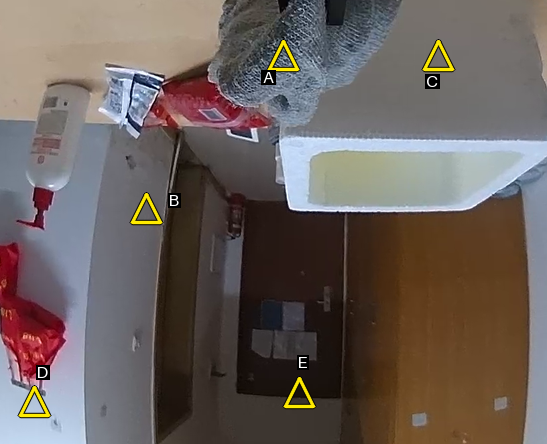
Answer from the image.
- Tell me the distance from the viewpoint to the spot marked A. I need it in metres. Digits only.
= 0.10
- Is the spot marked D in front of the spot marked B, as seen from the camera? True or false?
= true
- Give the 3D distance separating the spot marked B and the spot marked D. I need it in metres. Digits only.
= 1.22
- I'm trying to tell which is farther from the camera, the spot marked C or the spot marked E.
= spot marked E
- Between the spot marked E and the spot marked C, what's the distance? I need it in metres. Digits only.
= 4.20
